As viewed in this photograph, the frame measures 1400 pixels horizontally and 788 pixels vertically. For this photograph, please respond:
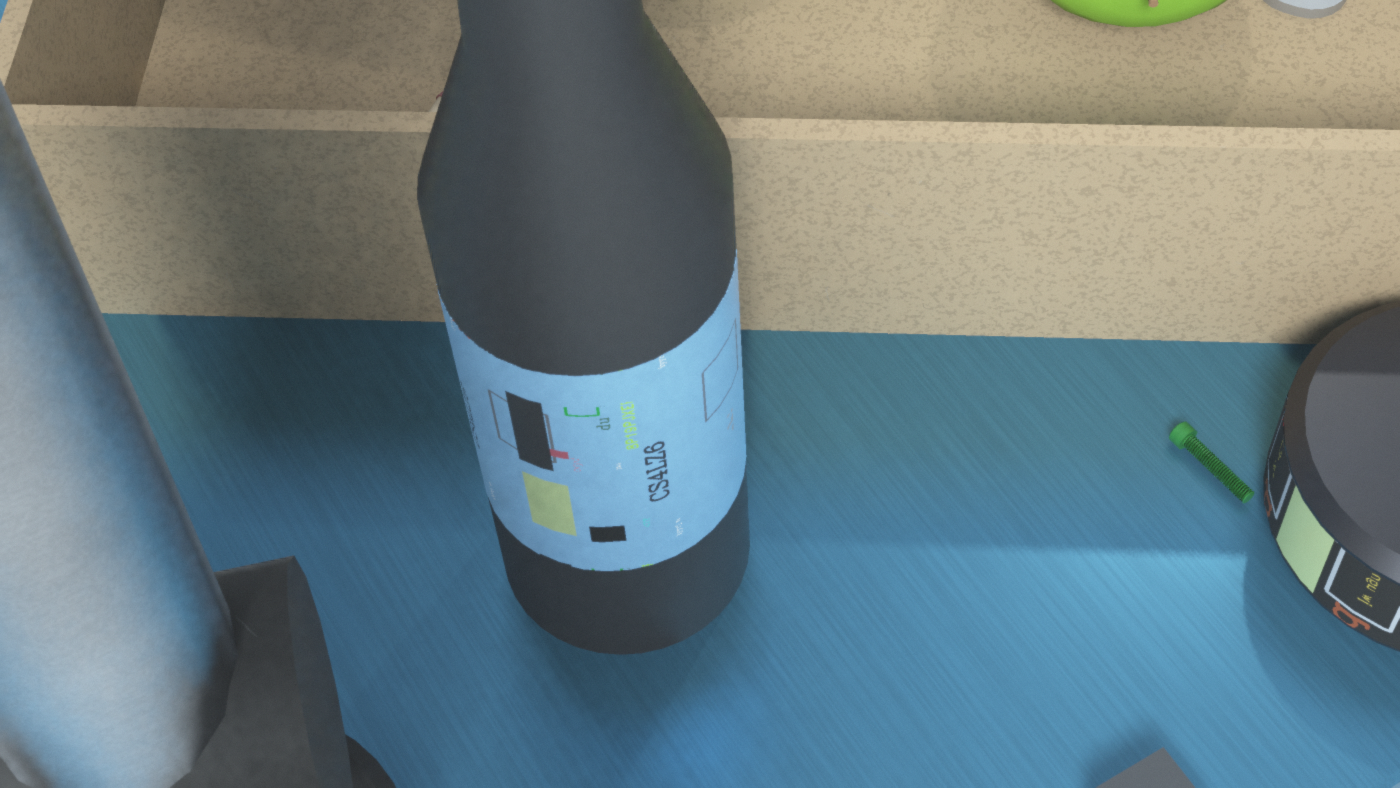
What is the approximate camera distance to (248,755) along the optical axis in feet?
1.171

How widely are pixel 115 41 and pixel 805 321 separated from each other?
20.7 cm

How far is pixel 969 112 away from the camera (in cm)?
58.3

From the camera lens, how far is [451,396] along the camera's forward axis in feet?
1.772

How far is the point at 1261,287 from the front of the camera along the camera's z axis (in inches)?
20.46

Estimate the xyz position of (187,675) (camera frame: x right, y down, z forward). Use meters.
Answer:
(-0.083, 0.046, 0.343)

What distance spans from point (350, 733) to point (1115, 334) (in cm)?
21.6

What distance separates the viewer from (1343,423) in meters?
0.482

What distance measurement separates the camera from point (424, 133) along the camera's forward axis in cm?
49.2

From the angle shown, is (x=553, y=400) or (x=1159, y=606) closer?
(x=553, y=400)

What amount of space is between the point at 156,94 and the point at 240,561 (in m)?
0.158

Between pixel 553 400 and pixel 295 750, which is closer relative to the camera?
pixel 295 750

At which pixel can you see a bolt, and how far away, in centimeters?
(1209, 460), 51.4 centimeters

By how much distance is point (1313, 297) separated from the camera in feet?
1.712

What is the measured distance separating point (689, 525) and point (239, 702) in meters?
0.128

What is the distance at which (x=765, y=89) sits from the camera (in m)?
0.591

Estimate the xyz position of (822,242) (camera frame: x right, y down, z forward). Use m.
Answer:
(0.030, -0.037, 0.516)

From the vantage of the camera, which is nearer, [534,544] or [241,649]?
[241,649]
